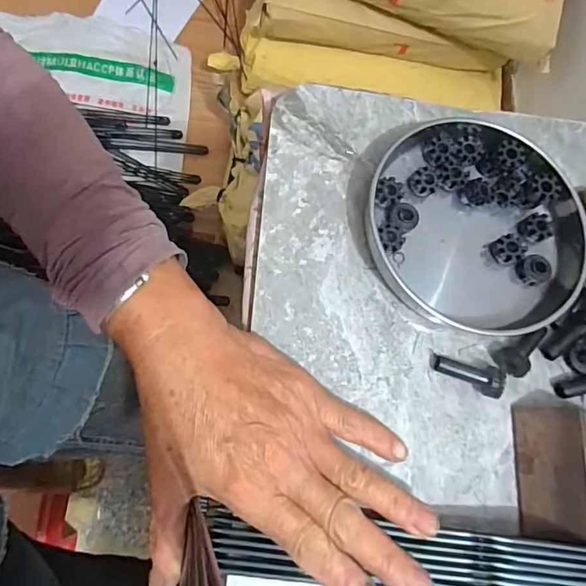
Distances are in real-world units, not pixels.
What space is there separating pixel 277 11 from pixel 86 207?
0.88 m

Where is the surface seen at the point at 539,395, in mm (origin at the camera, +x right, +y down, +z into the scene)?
(150, 59, 324)

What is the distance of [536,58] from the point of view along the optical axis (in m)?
0.96

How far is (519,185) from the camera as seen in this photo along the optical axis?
331 mm

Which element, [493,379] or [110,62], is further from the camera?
[110,62]

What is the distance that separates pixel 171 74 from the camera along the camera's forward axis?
46.43 inches

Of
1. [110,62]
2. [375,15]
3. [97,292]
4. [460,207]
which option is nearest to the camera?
[97,292]

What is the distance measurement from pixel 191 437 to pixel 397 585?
0.12 m

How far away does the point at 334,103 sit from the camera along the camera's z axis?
0.34 m

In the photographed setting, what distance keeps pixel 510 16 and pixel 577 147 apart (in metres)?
0.71

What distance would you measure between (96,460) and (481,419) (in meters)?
0.72

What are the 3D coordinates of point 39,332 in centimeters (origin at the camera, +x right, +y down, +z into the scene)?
(-24.3, 3.6, 46.5)

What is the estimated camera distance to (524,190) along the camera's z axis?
0.33m

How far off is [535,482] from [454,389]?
0.06 meters

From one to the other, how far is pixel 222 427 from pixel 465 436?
0.486 feet

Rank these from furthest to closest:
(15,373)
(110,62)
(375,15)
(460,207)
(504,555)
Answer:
(110,62)
(375,15)
(15,373)
(460,207)
(504,555)

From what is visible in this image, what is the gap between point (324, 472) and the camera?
0.27m

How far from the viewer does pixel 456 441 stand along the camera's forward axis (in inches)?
12.16

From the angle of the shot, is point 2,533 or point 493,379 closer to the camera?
point 493,379

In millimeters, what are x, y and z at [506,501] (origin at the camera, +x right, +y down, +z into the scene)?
(119, 115, 306)

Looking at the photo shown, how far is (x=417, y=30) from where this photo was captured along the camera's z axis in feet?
3.24

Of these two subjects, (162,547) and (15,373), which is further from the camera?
(15,373)

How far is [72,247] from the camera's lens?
0.25 metres
